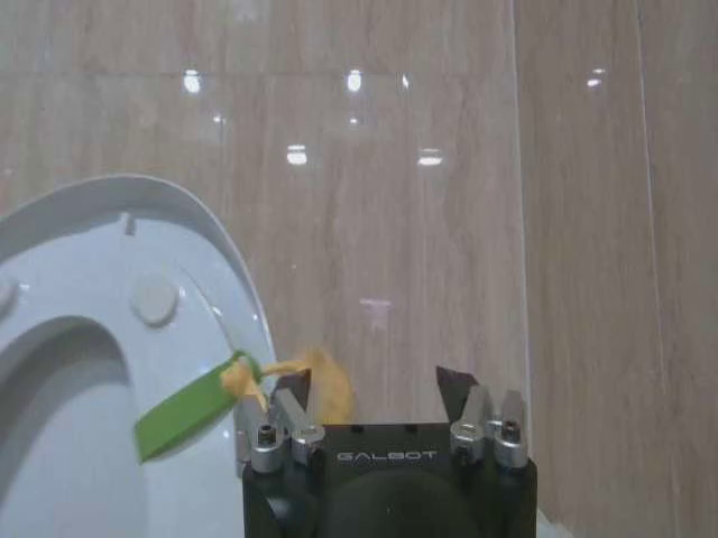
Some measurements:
**Question:** Now find how far the surface at <549, 228> is from the surface at <311, 262>. I need it in cm. No need to be exact.
**Answer:** 35

**Question:** Depth-wise, which is further back, the surface at <102, 332> or the surface at <98, 166>?
**Answer:** surface at <98, 166>

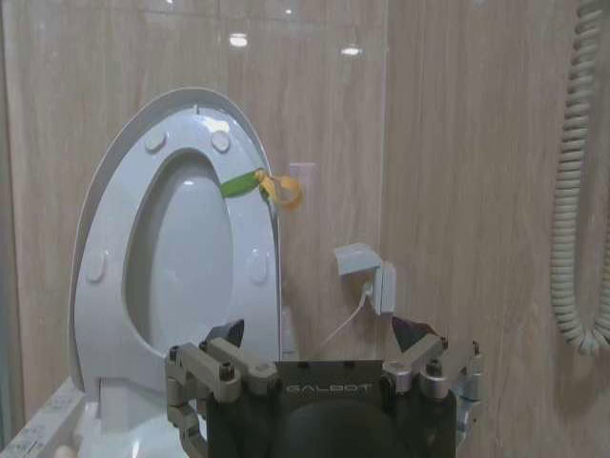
**Question:** Now find how far the surface at <583, 115> is from the surface at <86, 177>. I need it in cm. No need to be exact.
**Answer:** 106

**Question:** Depth-wise, which is further back, the surface at <86, 177> or the surface at <195, 269>?
**Answer:** surface at <86, 177>

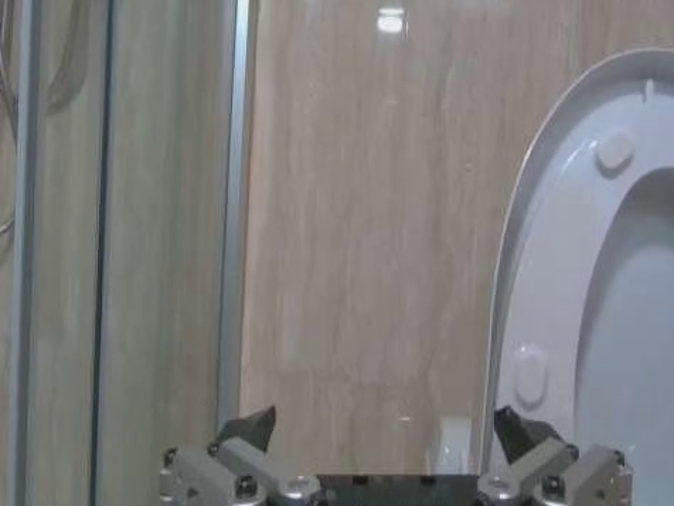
**Question:** Now find how far the surface at <375, 68> is from the surface at <432, 262>. I need it in cm. No need to be exact.
**Answer:** 29

**Question:** Depth-wise, which is further back, the surface at <432, 262> or the surface at <660, 190>?
**Answer:** surface at <432, 262>

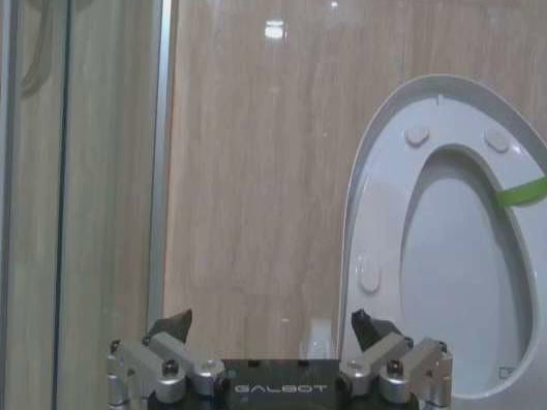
**Question:** Now find how far the surface at <276, 165> is from the surface at <385, 133>. I need it in cm. No need to be exact.
**Answer:** 34

**Question:** Depth-wise, which is further back, the surface at <271, 4> or the surface at <453, 213>?
**Answer:** surface at <271, 4>

